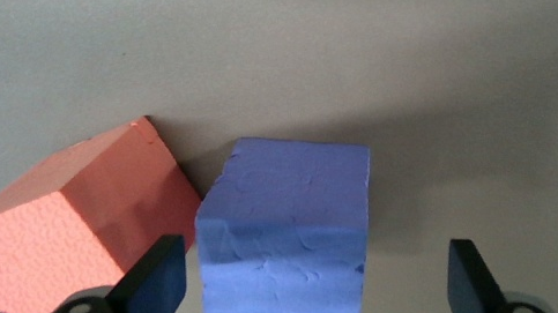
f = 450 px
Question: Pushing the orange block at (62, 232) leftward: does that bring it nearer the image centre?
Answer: no

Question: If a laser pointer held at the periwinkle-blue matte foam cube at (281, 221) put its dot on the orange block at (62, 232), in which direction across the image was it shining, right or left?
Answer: left

